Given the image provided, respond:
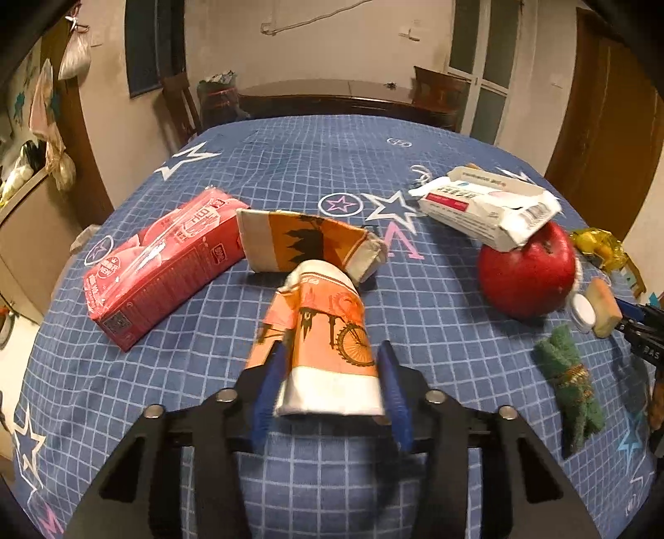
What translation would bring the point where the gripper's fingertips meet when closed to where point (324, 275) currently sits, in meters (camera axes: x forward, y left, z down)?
(0.007, 0.004, -0.039)

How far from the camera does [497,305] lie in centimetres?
14.3

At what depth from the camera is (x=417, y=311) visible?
0.160 m

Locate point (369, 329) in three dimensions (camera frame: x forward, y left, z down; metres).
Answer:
(0.151, -0.022, 0.028)

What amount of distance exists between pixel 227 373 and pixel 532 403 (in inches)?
7.40

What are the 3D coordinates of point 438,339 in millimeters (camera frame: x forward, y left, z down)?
(147, -67, 35)

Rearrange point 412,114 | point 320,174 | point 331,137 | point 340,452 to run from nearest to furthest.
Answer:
1. point 340,452
2. point 320,174
3. point 331,137
4. point 412,114

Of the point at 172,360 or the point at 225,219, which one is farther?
the point at 225,219

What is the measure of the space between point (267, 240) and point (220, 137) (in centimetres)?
39.2

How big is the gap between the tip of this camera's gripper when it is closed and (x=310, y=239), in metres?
0.063

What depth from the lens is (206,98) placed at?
1.319m

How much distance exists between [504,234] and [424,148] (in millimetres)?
338

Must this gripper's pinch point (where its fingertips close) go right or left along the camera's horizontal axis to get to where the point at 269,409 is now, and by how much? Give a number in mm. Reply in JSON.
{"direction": "left", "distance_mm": 22}

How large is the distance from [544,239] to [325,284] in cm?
14.5

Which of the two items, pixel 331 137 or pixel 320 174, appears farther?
pixel 331 137

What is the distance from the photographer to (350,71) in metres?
1.375

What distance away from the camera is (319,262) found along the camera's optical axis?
0.146m

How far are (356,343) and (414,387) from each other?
0.120ft

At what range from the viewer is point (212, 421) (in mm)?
61

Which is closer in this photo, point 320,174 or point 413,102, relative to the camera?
point 320,174

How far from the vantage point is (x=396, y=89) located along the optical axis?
3.793 ft

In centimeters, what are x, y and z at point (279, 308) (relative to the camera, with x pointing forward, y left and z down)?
(12.7, 2.7, 1.3)

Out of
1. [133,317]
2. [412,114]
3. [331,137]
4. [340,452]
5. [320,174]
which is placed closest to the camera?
[340,452]

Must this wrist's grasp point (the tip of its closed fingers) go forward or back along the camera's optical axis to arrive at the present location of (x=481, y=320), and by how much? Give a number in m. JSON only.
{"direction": "forward", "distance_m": 0.022}

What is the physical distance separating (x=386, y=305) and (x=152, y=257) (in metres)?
0.156

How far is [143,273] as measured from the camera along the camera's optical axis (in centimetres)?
12.3

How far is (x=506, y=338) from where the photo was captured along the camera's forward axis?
0.144 metres
